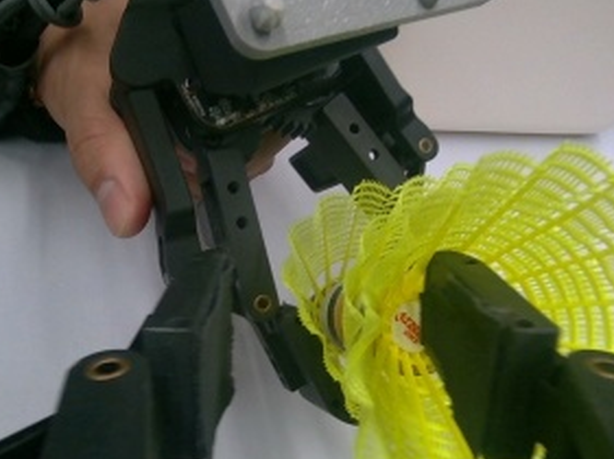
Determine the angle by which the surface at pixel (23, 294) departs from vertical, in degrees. 90°
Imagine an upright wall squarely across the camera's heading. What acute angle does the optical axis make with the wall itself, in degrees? 39°
